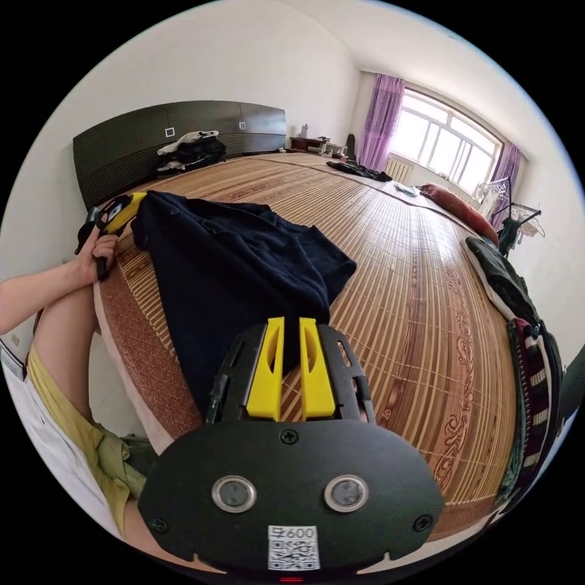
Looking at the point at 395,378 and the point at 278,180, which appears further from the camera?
the point at 278,180

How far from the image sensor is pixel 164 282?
0.221 metres

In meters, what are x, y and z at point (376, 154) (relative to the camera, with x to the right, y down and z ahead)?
(1.851, -3.228, 2.740)

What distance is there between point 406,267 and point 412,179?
435.9 cm

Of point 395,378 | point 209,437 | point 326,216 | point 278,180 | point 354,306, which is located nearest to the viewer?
point 209,437

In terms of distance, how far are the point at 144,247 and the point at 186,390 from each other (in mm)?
328

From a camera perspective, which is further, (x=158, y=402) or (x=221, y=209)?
(x=221, y=209)

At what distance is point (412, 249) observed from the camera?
0.404 meters

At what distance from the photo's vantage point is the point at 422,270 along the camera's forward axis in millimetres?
333

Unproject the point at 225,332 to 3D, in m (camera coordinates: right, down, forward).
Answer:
(-0.081, 0.039, 0.193)

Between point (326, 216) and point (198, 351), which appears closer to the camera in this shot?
point (198, 351)

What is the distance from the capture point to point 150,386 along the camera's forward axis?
0.146 meters

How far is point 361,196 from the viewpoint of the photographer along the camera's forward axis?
0.643 metres

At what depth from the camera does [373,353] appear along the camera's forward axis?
0.208 meters

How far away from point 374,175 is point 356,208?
109.2cm

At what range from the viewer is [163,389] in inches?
5.82

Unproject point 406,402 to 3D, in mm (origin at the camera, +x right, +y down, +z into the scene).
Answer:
(137, 125, 159)

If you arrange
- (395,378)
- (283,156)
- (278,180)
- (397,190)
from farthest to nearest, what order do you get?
(283,156)
(397,190)
(278,180)
(395,378)

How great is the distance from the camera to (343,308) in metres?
0.254

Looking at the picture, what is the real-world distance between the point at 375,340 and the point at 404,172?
459.9 cm

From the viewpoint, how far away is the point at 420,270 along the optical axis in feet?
1.104

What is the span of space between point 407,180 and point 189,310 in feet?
15.413

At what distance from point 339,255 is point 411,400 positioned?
259 mm
